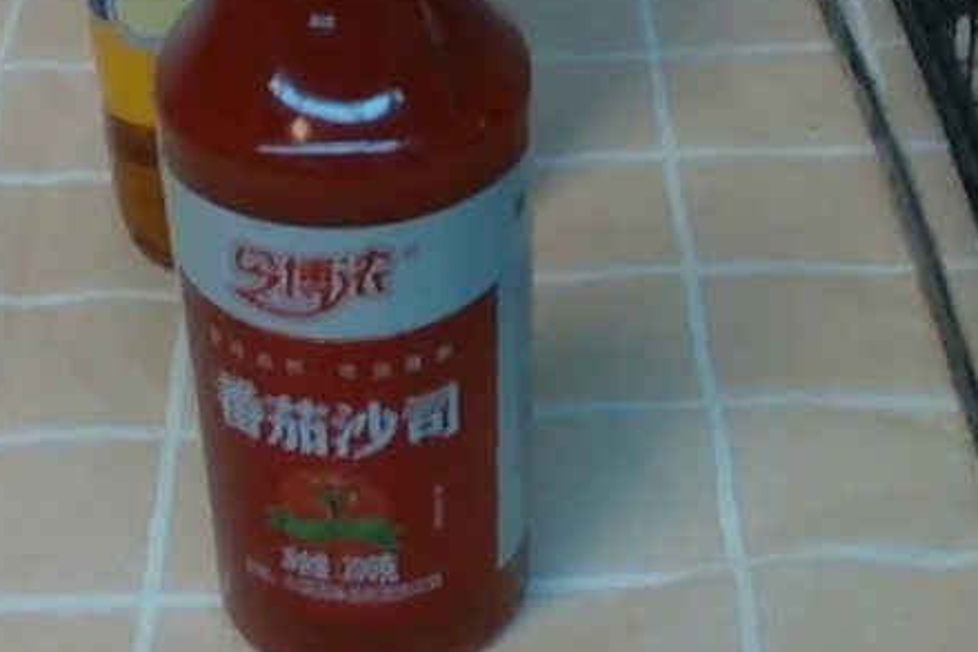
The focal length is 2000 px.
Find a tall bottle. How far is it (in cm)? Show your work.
Location: (347, 63)
Edge pixels: (161, 136), (527, 136)
Apparent size = 527 - 161 = 366 px
Physical size: about 4.7 cm
Depth = focal length * physical size / apparent size = 2000 * 4.7 / 366 = 25.7 cm
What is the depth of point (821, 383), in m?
0.362
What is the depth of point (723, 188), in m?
0.408
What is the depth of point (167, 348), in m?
0.372
